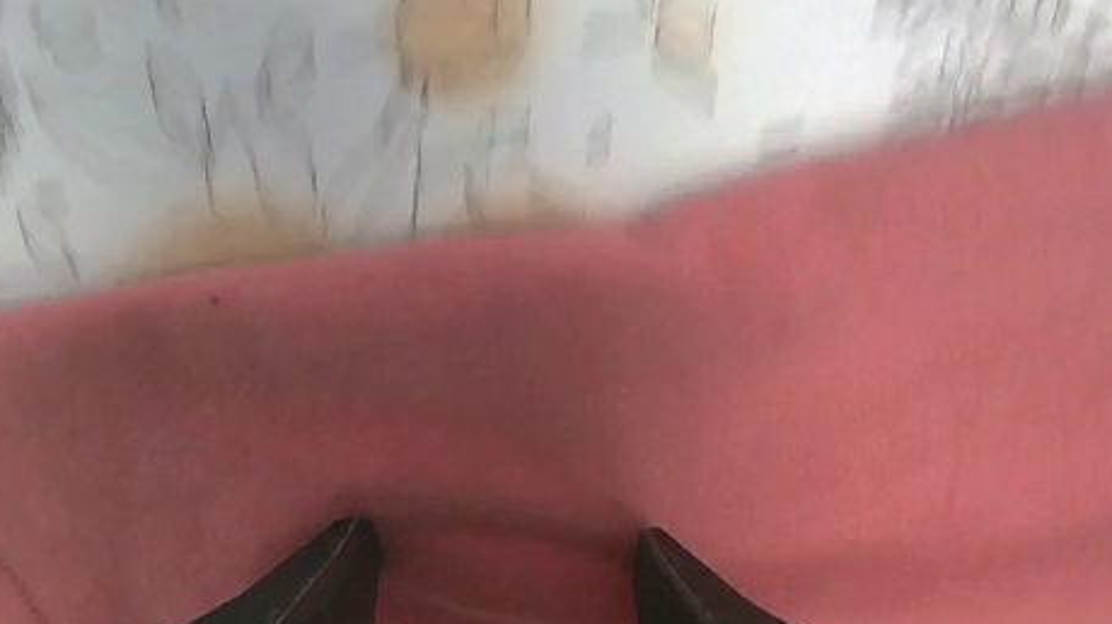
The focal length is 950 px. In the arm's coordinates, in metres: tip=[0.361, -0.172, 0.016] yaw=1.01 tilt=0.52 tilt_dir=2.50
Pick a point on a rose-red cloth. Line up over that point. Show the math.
Rose-red cloth: pixel (956, 393)
Where the gripper would land: (496, 546)
Error right in the image ≈ 0.065 m
Error up in the image ≈ 0.027 m
Image right, in the arm's axes = (cos(yaw), sin(yaw)) = (cos(1.01), sin(1.01)) = (0.532, 0.847)
Image up, in the arm's axes = (-sin(yaw), cos(yaw)) = (-0.847, 0.532)
Move = error right × image right + error up × image up = 0.065 × (0.532, 0.847) + 0.027 × (-0.847, 0.532) = (0.012, 0.069) m
Target = tip + move = (0.361, -0.172) + (0.012, 0.069) = (0.373, -0.103) m
Length of the move = √(0.012² + 0.069²) = 0.070 m
Lined up already (within 0.02 m)? 0.070 ≥ 0.02, so no
